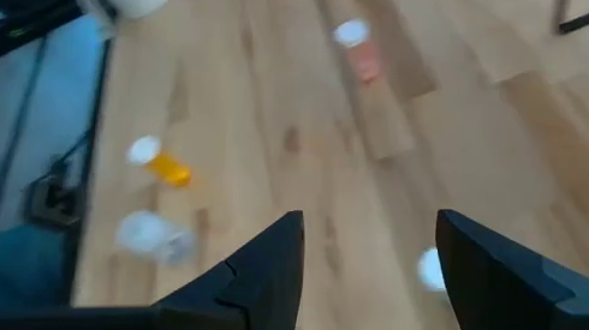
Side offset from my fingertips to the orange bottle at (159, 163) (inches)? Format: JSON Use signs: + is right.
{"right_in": -7.2}
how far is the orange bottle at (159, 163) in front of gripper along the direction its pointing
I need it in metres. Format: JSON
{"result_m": 0.245}
